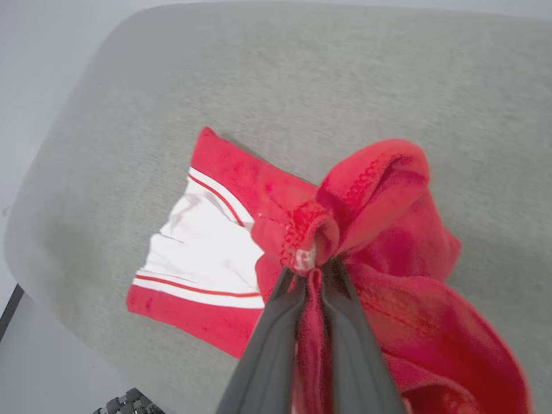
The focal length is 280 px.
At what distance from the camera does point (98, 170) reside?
381 mm

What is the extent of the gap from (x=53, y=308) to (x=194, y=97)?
0.311 m

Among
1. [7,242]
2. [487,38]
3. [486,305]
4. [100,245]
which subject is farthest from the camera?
[7,242]

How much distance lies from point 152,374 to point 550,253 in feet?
1.148

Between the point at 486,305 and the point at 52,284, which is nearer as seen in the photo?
the point at 486,305

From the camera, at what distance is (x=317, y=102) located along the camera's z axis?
0.934ft

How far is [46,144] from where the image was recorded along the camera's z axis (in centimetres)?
46.8

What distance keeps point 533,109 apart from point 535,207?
3.50 inches

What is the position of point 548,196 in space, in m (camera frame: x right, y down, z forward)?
(0.201, -0.008, 0.183)

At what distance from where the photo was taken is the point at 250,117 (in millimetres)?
309

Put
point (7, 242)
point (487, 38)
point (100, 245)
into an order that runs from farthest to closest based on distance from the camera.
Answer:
point (7, 242) → point (100, 245) → point (487, 38)

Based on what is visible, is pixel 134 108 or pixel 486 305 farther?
pixel 134 108

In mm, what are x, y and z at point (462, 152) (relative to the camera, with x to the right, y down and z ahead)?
(153, -45, 215)

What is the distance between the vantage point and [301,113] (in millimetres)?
286

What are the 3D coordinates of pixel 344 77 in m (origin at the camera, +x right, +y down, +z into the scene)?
(0.070, -0.134, 0.286)

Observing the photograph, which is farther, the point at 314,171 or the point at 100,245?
the point at 100,245

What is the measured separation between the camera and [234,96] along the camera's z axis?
32.9 centimetres

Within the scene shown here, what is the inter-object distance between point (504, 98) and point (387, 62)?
11.4 cm

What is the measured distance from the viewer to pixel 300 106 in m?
0.291

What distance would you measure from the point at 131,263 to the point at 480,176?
0.343 meters

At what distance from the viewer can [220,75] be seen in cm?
35.2

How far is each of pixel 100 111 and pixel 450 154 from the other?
454 mm

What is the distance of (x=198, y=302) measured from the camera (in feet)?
0.867
